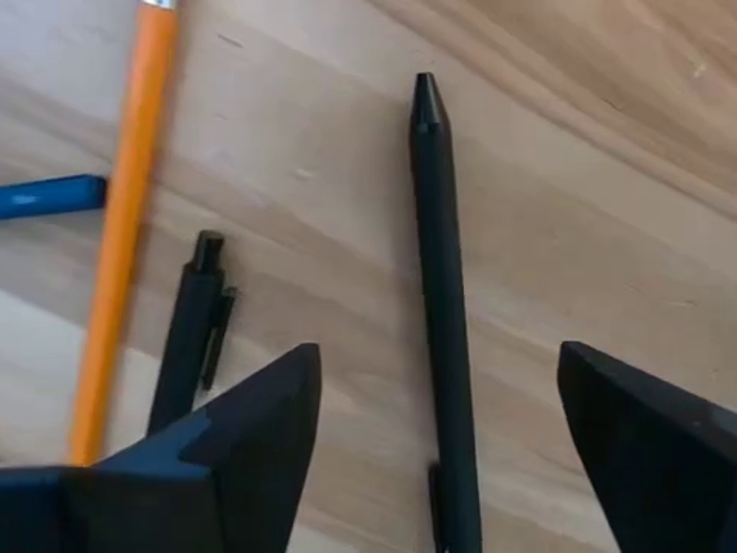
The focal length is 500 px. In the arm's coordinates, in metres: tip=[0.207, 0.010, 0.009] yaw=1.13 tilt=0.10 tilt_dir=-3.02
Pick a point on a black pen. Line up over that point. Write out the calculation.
Black pen: pixel (442, 321)
Going straight down, the gripper lands at: (445, 331)
Error right in the picture ≈ -0.001 m
Error up in the picture ≈ 0.003 m
Picture right, in the arm's axes = (cos(yaw), sin(yaw)) = (cos(1.13), sin(1.13)) = (0.427, 0.904)
Picture up, in the arm's axes = (-sin(yaw), cos(yaw)) = (-0.904, 0.427)
Move = error right × picture right + error up × picture up = -0.001 × (0.427, 0.904) + 0.003 × (-0.904, 0.427) = (-0.003, 0.000) m
New position = tip + move = (0.207, 0.010) + (-0.003, 0.000) = (0.204, 0.010) m
Distance to move = √((-0.003)² + 0.000²) = 0.003 m
Lined up before the move (within 0.02 m)? 0.003 < 0.02, so yes
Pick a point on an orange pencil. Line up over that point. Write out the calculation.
Orange pencil: pixel (125, 215)
Going straight down, the gripper lands at: (445, 331)
Error right in the picture ≈ -0.078 m
Error up in the picture ≈ 0.030 m
Picture right, in the arm's axes = (cos(yaw), sin(yaw)) = (cos(1.13), sin(1.13)) = (0.427, 0.904)
Picture up, in the arm's axes = (-sin(yaw), cos(yaw)) = (-0.904, 0.427)
Move = error right × picture right + error up × picture up = -0.078 × (0.427, 0.904) + 0.030 × (-0.904, 0.427) = (-0.060, -0.058) m
New position = tip + move = (0.207, 0.010) + (-0.060, -0.058) = (0.147, -0.048) m
Distance to move = √((-0.060)² + (-0.058)²) = 0.083 m
Lined up before the move (within 0.02 m)? 0.083 ≥ 0.02, so no
